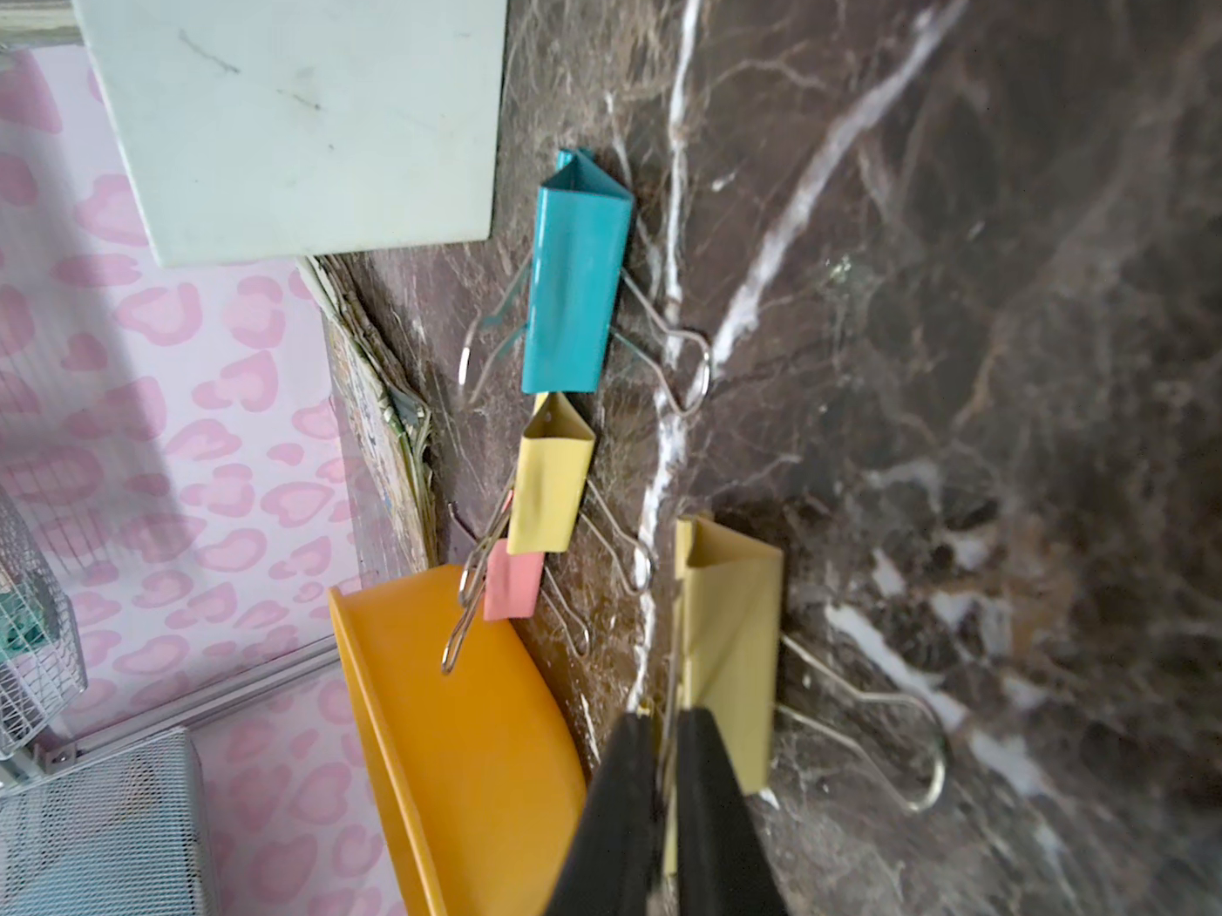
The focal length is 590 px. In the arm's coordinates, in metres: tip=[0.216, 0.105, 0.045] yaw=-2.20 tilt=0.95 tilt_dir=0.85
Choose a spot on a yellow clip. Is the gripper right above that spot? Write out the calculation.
Yellow clip: at (554, 448)
Going straight down, the gripper lands at: (818, 642)
Offset right in the image ≈ -0.080 m
Offset up in the image ≈ 0.013 m
Image right, in the arm's axes = (cos(yaw), sin(yaw)) = (cos(-2.20), sin(-2.20)) = (-0.589, -0.808)
Image up, in the arm's axes = (-sin(yaw), cos(yaw)) = (0.808, -0.589)
Move = offset right × image right + offset up × image up = -0.080 × (-0.589, -0.808) + 0.013 × (0.808, -0.589) = (0.058, 0.057) m
Goal = tip + move = (0.216, 0.105) + (0.058, 0.057) = (0.274, 0.162) m
Distance to move = √(0.058² + 0.057²) = 0.081 m
Lined up (within 0.02 m)? 0.081 ≥ 0.02, so no
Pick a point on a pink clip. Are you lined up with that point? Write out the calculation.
Pink clip: at (514, 572)
Going straight down, the gripper lands at: (818, 642)
Offset right in the image ≈ -0.121 m
Offset up in the image ≈ -0.050 m (measured in the arm's xy plane; from this camera angle, the point appears above the landing spot)
Image right, in the arm's axes = (cos(yaw), sin(yaw)) = (cos(-2.20), sin(-2.20)) = (-0.589, -0.808)
Image up, in the arm's axes = (-sin(yaw), cos(yaw)) = (0.808, -0.589)
Move = offset right × image right + offset up × image up = -0.121 × (-0.589, -0.808) + (-0.050) × (0.808, -0.589) = (0.031, 0.127) m
Goal = tip + move = (0.216, 0.105) + (0.031, 0.127) = (0.247, 0.232) m
Distance to move = √(0.031² + 0.127²) = 0.131 m
Lined up (within 0.02 m)? 0.131 ≥ 0.02, so no
